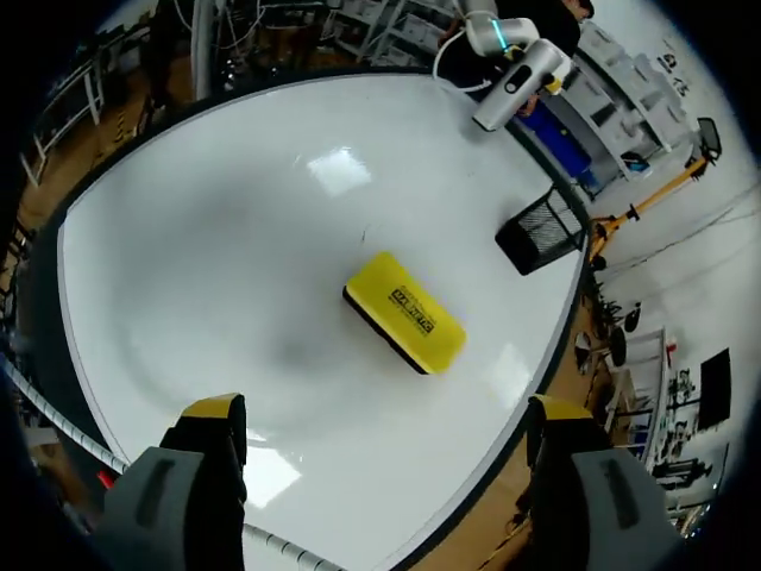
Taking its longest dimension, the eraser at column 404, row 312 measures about 11.0 centimeters.
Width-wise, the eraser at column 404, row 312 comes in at 5.3 centimeters.
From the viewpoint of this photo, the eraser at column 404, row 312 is 20.2 centimeters away.
